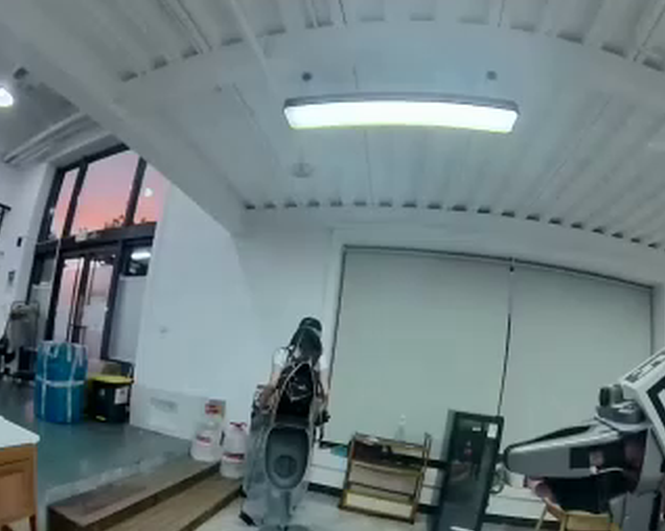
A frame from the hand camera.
Question: How far apart, point to point, are the surface at (99,502) and the surface at (425,295)?
A) 8.38 metres B) 5.32 metres C) 2.15 metres D) 3.38 metres
Answer: D

Question: How far apart, point to point, are the surface at (444,325) and the surface at (433,354)?
A) 0.21 metres B) 0.50 metres C) 0.32 metres
Answer: C

Question: How far apart, point to point, are the surface at (555,371) and the surface at (168,147)?
A) 1.37 metres B) 6.91 metres C) 2.35 metres D) 4.03 metres
Answer: D

Question: Can you tell how far the surface at (168,147) is from the camera?
A) 1.10 metres B) 0.53 metres C) 2.31 metres D) 0.25 metres
Answer: C

